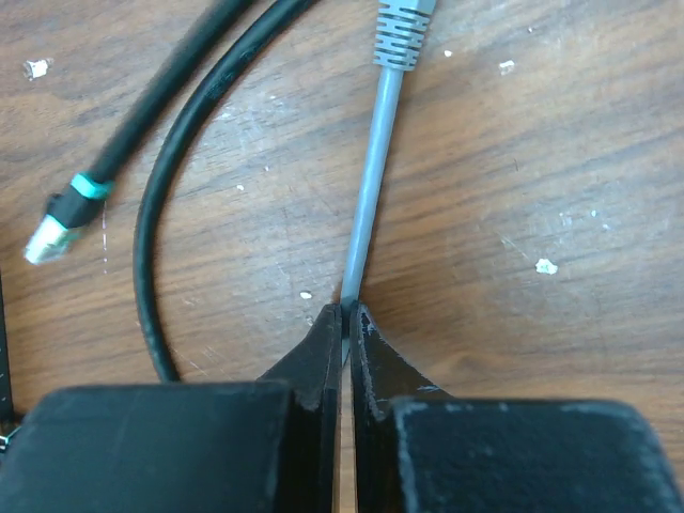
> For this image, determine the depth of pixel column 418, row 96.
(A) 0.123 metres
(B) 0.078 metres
(A) 0.123 metres
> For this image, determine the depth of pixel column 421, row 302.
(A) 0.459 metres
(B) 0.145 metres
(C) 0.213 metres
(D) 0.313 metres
(B) 0.145 metres
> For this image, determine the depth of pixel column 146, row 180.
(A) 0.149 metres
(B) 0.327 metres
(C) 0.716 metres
(A) 0.149 metres
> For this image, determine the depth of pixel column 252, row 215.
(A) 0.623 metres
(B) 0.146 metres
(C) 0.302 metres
(B) 0.146 metres
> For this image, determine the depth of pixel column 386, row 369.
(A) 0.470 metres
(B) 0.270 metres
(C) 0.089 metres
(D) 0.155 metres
(C) 0.089 metres
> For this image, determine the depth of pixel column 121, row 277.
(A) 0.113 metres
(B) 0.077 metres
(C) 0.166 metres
(C) 0.166 metres
